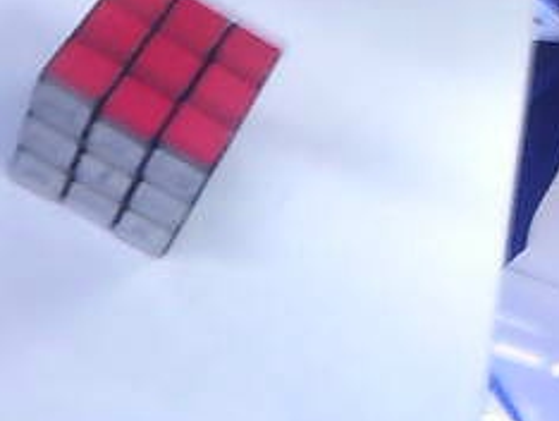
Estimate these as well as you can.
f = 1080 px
I'd like to know the width of the cube. Answer in metres.
0.056 m
Compute the real length of the cube. Answer in metres.
0.080 m
Estimate how far from the lens the cube is. Answer in metres.
0.319 m
